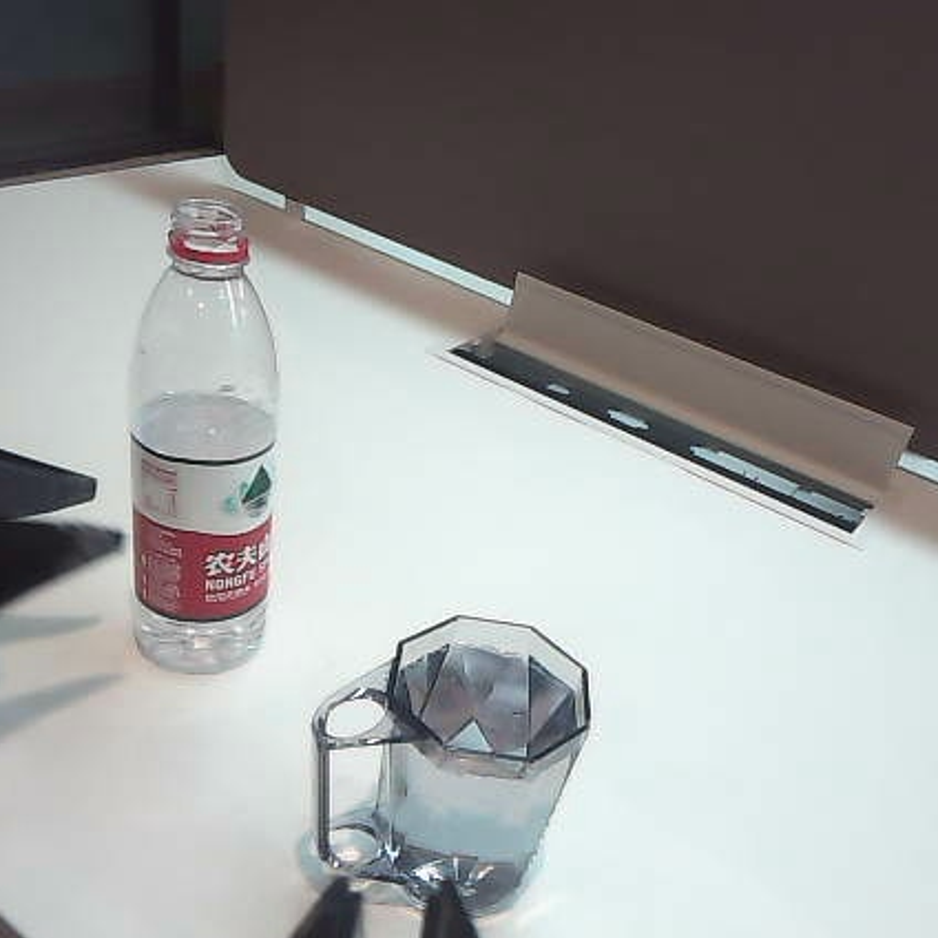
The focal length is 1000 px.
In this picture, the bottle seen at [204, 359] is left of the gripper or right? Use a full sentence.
The bottle seen at [204, 359] is positioned to the gripper's left.
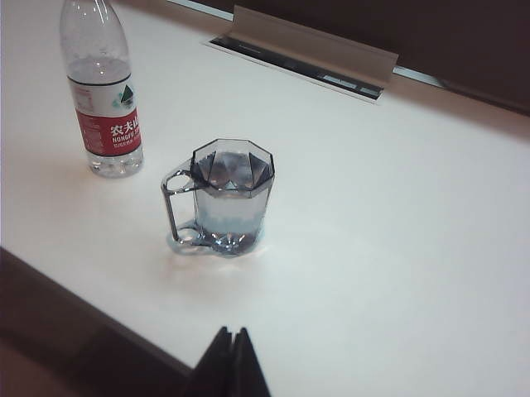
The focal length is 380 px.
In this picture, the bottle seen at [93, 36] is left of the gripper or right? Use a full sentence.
The bottle seen at [93, 36] is positioned to the gripper's left.
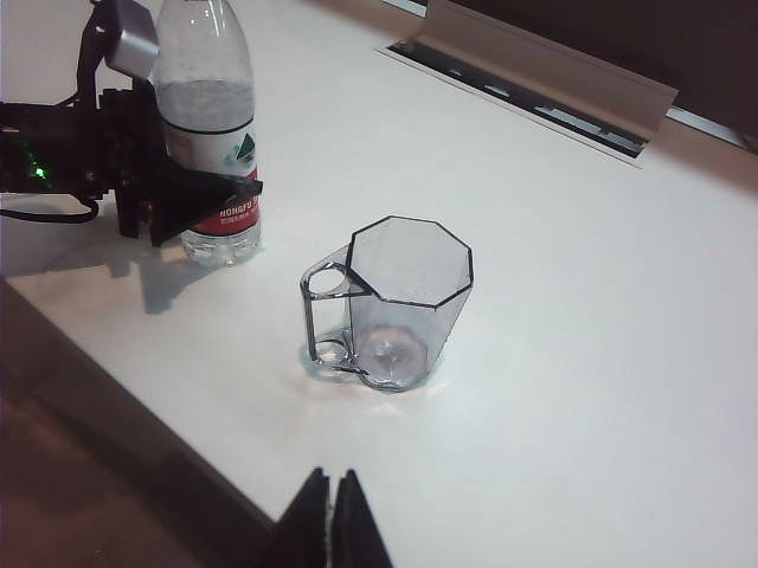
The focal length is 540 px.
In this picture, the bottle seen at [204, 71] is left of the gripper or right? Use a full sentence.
The bottle seen at [204, 71] is positioned to the gripper's left.
